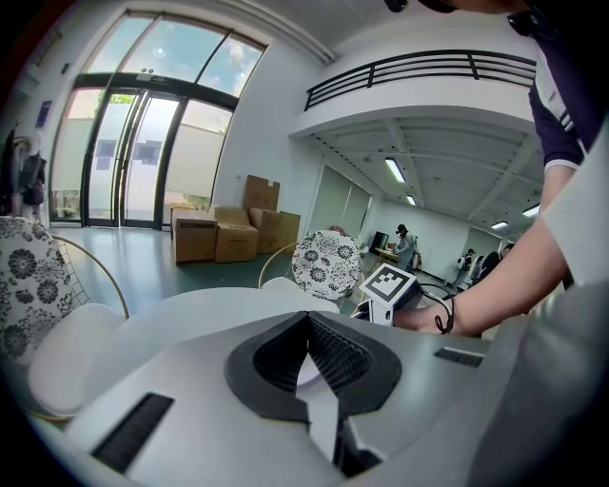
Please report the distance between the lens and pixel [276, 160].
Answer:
It's about 2.61 meters away.
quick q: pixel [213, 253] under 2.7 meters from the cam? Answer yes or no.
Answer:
yes
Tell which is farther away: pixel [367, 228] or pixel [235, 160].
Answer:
Pixel [367, 228] is farther.
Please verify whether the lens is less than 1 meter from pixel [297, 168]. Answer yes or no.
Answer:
no
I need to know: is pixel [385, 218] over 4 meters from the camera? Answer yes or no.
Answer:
yes
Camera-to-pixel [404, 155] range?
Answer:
Looks like 2.07 meters.
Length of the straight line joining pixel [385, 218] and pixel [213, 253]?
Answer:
The distance is about 6.11 meters.
